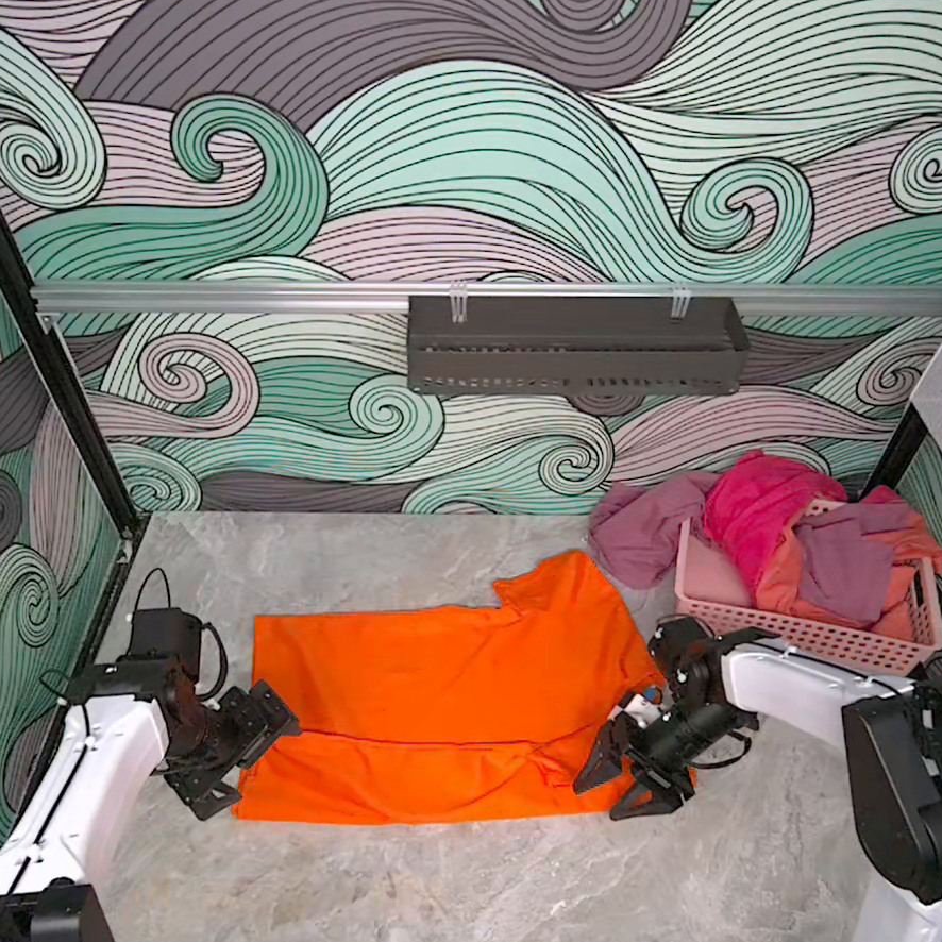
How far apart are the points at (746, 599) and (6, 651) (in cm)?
98.1
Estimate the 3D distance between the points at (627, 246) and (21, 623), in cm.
89.4
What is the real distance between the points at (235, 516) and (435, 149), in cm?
64.3
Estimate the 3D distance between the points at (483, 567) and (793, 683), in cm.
61.2
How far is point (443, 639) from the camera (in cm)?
109.1
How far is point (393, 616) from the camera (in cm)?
112.8
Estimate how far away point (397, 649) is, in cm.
106.7
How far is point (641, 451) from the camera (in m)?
1.190
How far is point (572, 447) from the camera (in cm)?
117.4
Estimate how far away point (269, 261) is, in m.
0.943
